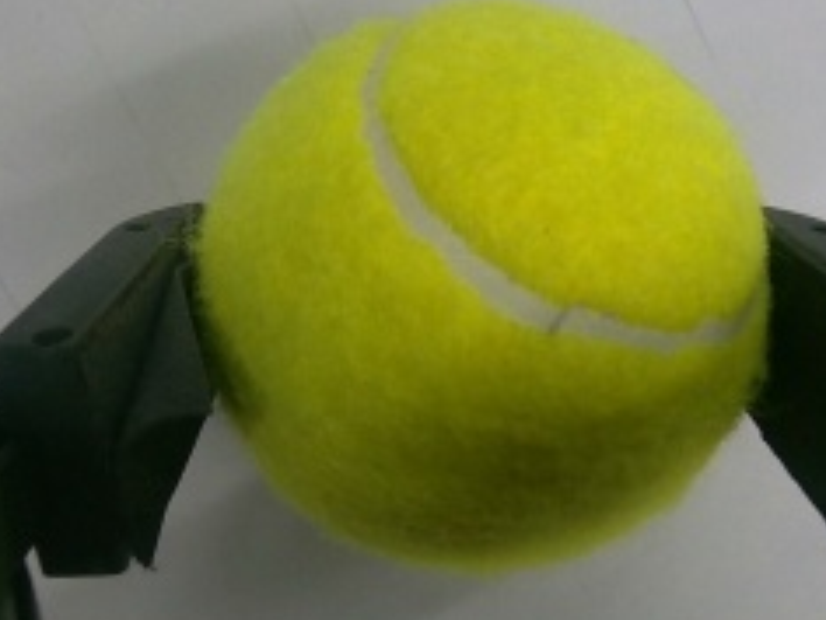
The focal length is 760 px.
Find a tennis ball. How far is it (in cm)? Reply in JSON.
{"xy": [481, 243], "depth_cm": 8.0}
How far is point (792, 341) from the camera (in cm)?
9.9
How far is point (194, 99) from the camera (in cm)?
12.4
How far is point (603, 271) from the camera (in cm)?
8.1
